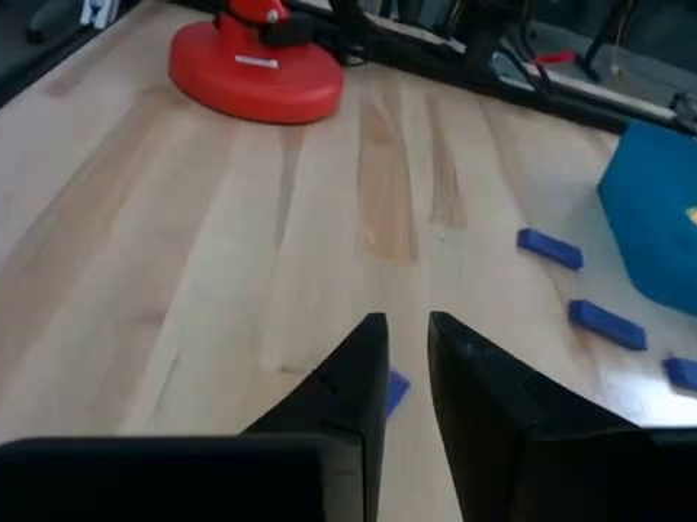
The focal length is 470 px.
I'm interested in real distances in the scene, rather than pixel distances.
Length of the straight line joining point 260,284 and point 31,334? Use a full sentence.
The segment joining point 260,284 and point 31,334 has a length of 102 millimetres.
Is point 510,415 nearer to the camera than point 145,260, or the other way round? Use a full sentence.
Looking at point 145,260 and point 510,415, what sits nearer the lens is point 510,415.
Is it point 31,334 or point 260,284 that's farther from the camera? Use a full sentence.
Between point 31,334 and point 260,284, the object deeper in the scene is point 260,284.
What's the length of the vector from point 147,128 to point 257,176? Use a full sentence.
A straight line from point 147,128 to point 257,176 would be 85 millimetres long.
How far back from the lens is point 147,128? Use a full sentence.
The range from the camera to point 147,128 is 333 millimetres.
I want to know how far point 251,58 is from the camera. Use a full sentence.
In this image, the depth of point 251,58 is roughly 386 millimetres.
Depth reading at point 257,176? Use a full sentence.
Point 257,176 appears at a camera distance of 325 millimetres.
